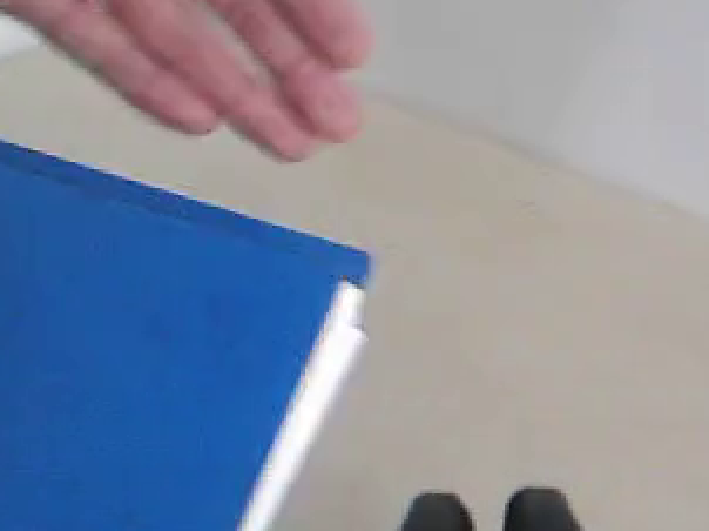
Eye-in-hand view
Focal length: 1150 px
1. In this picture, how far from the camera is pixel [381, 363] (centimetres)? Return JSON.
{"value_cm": 65.1}
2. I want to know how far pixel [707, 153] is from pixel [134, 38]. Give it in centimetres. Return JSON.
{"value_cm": 47.7}
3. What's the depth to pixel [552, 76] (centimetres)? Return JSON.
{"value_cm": 75.3}
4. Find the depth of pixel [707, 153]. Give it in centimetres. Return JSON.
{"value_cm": 68.6}
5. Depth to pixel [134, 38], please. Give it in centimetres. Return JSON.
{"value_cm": 29.1}
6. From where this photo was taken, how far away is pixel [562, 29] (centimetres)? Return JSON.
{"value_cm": 72.6}
